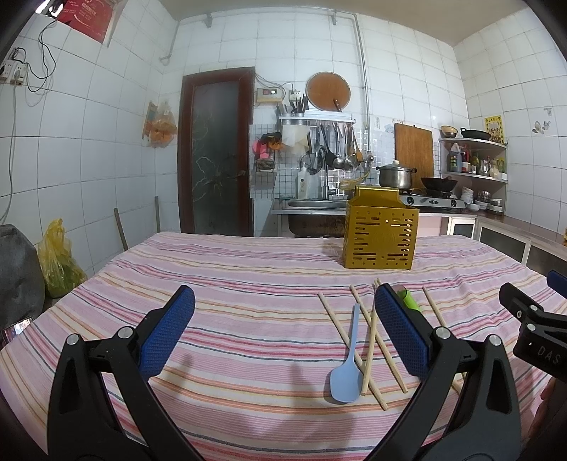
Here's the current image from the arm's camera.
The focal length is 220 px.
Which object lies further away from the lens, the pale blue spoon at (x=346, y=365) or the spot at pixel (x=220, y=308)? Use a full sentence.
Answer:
Seen from the camera, of the pale blue spoon at (x=346, y=365) and the spot at pixel (x=220, y=308) the further one is the spot at pixel (x=220, y=308).
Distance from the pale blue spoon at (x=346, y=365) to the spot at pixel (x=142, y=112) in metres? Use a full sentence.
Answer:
In the real scene, the spot at pixel (x=142, y=112) and the pale blue spoon at (x=346, y=365) are separated by 2.0 m, point to point.
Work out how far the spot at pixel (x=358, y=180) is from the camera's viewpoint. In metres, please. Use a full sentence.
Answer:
The range from the camera to the spot at pixel (x=358, y=180) is 1.6 m.
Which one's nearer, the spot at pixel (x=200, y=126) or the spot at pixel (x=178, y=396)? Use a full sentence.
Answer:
For the spot at pixel (x=200, y=126) versus the spot at pixel (x=178, y=396), closer to the camera is the spot at pixel (x=178, y=396).
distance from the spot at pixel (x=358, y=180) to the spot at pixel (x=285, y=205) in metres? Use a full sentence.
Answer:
distance from the spot at pixel (x=358, y=180) to the spot at pixel (x=285, y=205) is roughly 0.7 m
